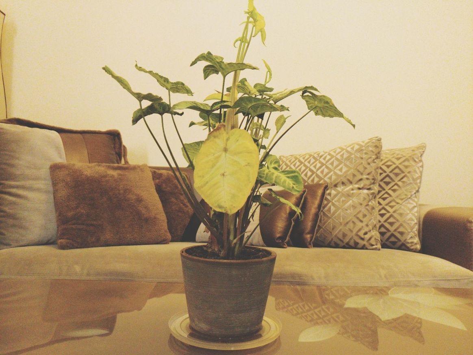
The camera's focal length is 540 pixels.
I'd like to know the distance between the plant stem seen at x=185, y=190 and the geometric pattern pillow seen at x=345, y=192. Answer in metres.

1.29

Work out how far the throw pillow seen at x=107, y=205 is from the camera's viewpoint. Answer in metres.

2.03

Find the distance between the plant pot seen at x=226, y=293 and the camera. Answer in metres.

0.96

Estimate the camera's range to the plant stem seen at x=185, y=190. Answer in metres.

1.03

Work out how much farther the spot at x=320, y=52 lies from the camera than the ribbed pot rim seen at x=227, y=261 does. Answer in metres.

2.00

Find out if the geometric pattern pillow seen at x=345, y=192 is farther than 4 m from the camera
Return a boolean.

False

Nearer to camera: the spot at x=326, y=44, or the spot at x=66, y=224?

spot at x=66, y=224

